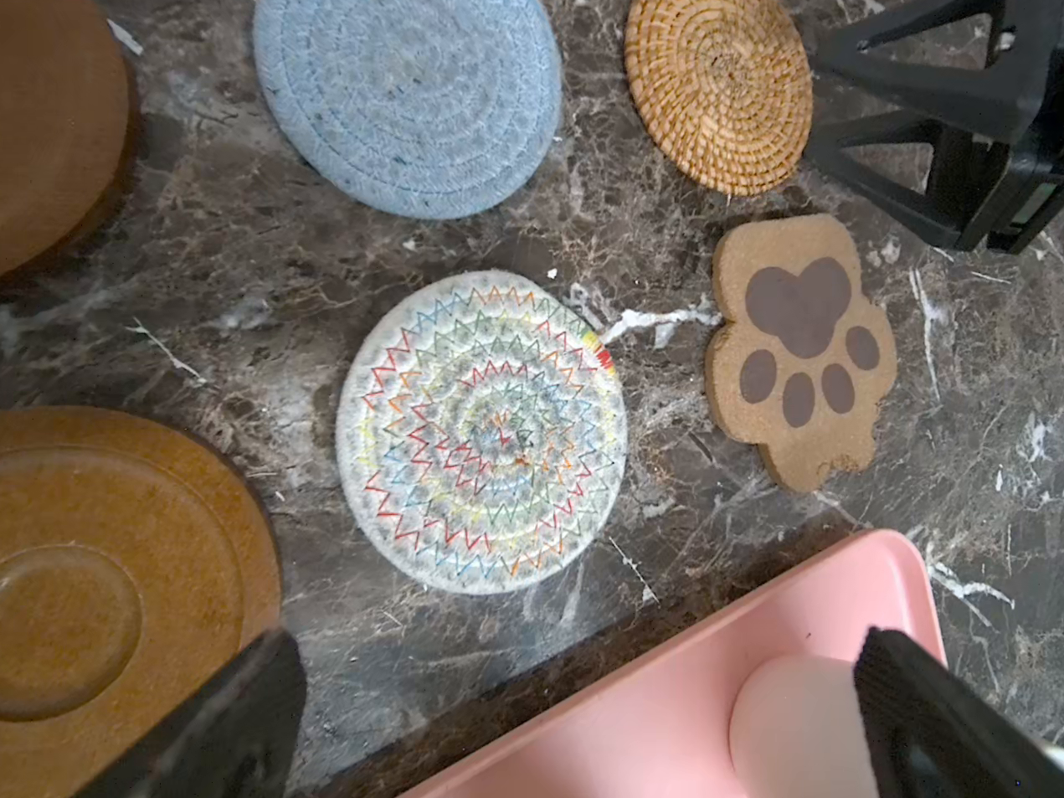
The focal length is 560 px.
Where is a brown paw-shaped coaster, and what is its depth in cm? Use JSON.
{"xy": [804, 346], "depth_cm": 26.8}
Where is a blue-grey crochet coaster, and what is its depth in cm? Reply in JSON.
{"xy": [408, 59], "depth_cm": 19.8}
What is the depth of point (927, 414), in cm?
31.1
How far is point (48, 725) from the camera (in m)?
0.145
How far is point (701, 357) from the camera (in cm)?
25.1
